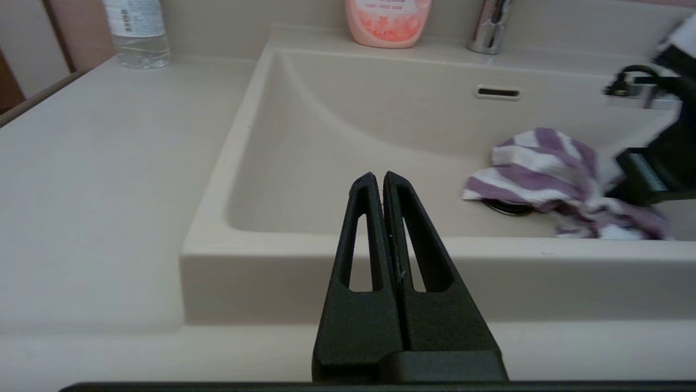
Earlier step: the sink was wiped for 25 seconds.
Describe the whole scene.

A pale sink and counter fill the view, with a crumpled purple and white striped cloth in the basin. A pink bottle and a metal faucet stand along the back, and a clear bottle with a label sits on the counter at the left. A black gripper points in from the bottom, and another dark device reaches in from the right.

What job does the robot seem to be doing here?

It seems to be handling a striped cloth in the sink, perhaps to wipe the basin.

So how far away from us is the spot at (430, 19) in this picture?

Looking through the camera, the spot at (430, 19) is about 526 mm away.

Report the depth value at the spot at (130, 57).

In this image, the depth of the spot at (130, 57) is roughly 461 mm.

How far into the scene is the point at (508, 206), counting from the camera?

From the lens, the point at (508, 206) is about 422 mm away.

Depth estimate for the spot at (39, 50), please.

The range from the camera to the spot at (39, 50) is 519 mm.

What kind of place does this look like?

It looks like a washroom with a pale sink set beside a flat counter.

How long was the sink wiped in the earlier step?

25 seconds

